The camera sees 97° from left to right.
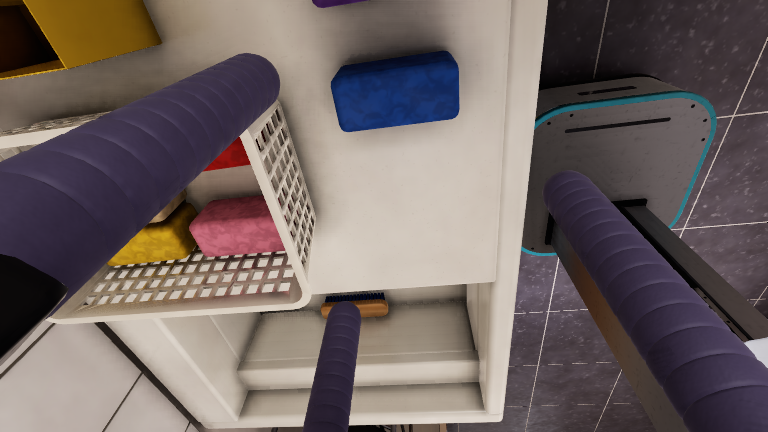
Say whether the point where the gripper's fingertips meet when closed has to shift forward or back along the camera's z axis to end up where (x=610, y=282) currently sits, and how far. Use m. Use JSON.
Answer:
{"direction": "back", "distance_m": 0.056}

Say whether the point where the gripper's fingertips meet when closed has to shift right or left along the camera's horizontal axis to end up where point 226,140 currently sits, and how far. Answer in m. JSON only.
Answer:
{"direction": "left", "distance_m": 0.038}

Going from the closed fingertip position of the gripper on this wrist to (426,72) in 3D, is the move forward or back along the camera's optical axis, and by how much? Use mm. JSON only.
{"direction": "forward", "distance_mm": 138}

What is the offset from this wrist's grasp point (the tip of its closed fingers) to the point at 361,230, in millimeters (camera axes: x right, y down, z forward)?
(-32, 24, 309)

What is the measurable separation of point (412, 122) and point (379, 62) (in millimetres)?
65

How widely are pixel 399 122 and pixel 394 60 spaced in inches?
2.31

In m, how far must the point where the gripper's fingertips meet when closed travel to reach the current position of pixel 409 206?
0.29

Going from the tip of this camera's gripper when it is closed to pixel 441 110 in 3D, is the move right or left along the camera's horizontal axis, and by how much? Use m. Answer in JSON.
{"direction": "right", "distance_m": 0.048}

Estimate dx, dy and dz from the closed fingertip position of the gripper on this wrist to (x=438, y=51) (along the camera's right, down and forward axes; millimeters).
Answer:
(48, -148, 174)

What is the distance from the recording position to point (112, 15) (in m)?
0.28

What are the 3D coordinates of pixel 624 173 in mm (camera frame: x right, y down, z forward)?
(662, -117, 936)

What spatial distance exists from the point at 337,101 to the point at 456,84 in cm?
10.2

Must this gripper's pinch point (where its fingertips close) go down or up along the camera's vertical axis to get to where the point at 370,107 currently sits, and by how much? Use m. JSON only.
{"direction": "up", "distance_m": 0.090}

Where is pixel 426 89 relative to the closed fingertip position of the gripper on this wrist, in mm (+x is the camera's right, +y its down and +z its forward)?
(33, -102, 145)

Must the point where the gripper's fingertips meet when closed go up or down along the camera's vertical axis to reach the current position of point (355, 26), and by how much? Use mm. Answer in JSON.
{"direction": "up", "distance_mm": 171}

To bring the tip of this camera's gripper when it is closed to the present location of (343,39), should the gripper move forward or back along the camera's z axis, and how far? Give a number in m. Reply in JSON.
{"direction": "forward", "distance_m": 0.180}

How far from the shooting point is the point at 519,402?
213.9cm

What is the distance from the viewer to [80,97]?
0.36 meters

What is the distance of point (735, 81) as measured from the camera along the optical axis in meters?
1.03

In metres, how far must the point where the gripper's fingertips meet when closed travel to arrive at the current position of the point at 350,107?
0.18
